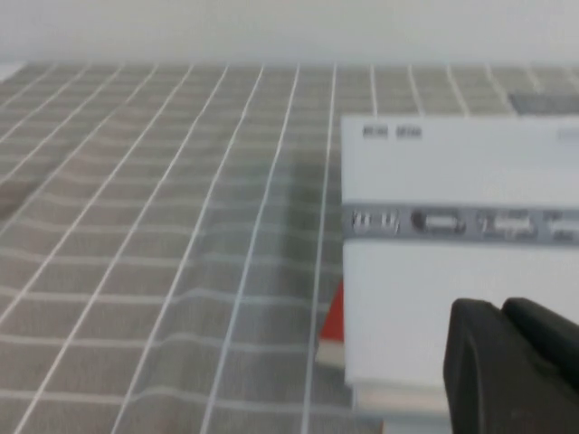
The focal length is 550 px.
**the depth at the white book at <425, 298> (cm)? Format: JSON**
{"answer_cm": 27.5}

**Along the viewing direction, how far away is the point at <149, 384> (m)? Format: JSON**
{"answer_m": 0.305}

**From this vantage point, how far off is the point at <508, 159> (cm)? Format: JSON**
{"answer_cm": 40.8}

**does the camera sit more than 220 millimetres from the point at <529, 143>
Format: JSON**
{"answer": true}

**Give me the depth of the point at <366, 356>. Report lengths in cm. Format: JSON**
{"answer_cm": 24.5}

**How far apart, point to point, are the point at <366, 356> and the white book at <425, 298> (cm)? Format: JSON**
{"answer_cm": 5.0}

